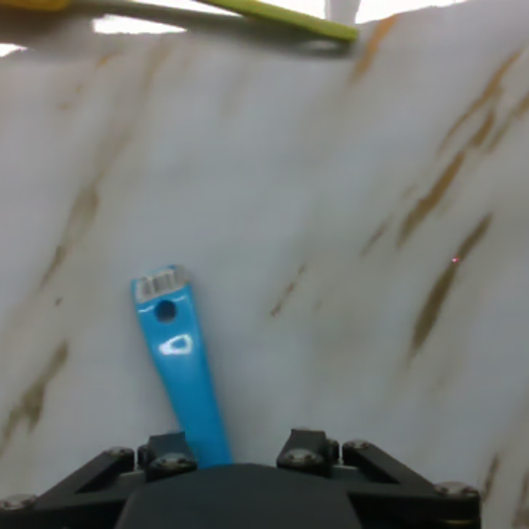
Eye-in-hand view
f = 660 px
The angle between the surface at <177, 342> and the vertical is 76 deg.
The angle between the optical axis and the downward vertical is 6 deg.
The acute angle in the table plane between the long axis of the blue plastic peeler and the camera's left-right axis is 72 deg.
